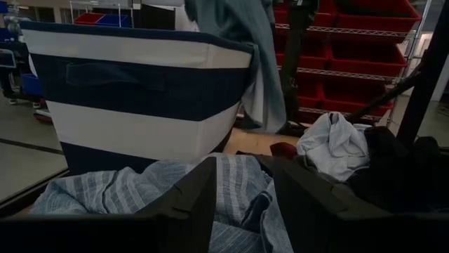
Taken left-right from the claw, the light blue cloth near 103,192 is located 14.0 centimetres left.
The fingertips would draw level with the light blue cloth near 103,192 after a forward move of 10.3 centimetres.
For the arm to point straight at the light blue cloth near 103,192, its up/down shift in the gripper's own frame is 8.9 centimetres down.
